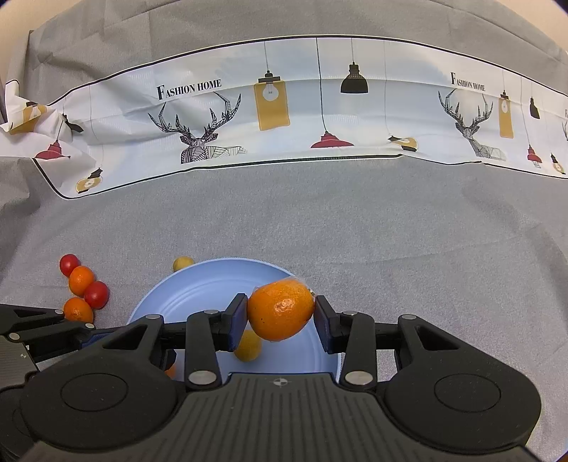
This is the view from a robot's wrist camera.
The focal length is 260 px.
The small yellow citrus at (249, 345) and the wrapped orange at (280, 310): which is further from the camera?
The small yellow citrus is further away.
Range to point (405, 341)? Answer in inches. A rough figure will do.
It's roughly 3 inches from the lens.
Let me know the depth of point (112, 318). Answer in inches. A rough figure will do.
Its depth is about 10 inches.
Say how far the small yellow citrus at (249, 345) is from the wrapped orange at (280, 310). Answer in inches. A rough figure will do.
I get 4 inches.
